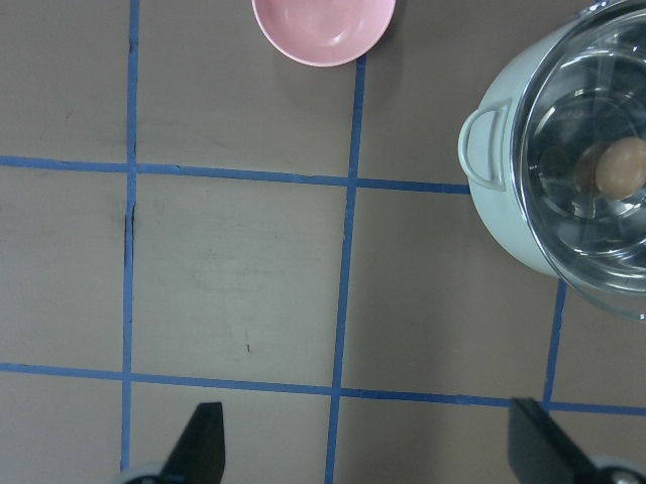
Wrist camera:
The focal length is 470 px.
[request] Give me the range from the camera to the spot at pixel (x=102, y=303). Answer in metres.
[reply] 0.521 metres
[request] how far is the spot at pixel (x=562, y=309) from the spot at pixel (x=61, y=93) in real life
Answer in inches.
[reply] 23.3 inches
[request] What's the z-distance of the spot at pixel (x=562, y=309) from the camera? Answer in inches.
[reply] 20.3 inches
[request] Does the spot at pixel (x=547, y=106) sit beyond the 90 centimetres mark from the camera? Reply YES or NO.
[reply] NO
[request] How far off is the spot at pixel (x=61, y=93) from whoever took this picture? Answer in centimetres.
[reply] 49.4 centimetres
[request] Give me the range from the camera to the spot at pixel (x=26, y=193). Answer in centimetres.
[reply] 50.7 centimetres
